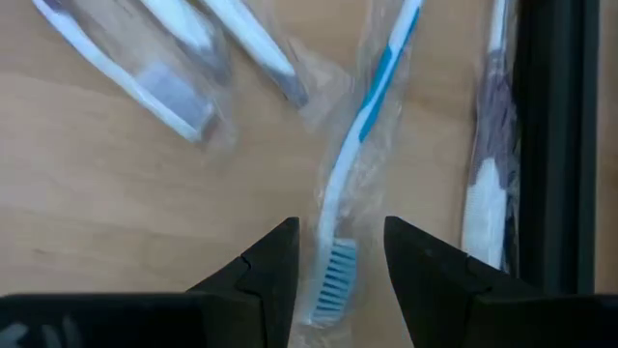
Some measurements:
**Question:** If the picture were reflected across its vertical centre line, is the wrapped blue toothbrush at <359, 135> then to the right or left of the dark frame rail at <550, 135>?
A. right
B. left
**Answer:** A.

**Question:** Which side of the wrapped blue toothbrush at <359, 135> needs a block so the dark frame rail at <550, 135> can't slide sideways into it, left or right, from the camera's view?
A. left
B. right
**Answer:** B.

